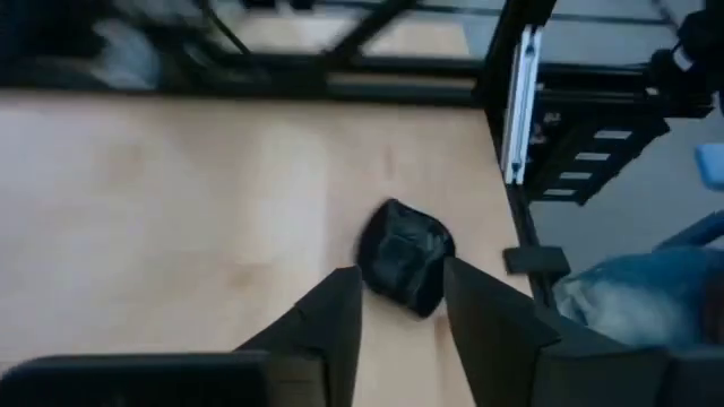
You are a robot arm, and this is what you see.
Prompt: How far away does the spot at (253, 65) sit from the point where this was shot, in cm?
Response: Somewhere near 42.5 centimetres.

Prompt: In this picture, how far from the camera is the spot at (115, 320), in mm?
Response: 280 millimetres from the camera.

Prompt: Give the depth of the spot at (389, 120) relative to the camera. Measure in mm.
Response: It's roughly 421 millimetres from the lens.

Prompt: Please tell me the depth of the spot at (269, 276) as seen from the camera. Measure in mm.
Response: That's 309 millimetres.

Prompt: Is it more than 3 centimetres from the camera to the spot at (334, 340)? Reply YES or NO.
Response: YES

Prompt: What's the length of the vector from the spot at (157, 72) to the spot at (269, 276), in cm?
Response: Best guess: 26.9 centimetres.

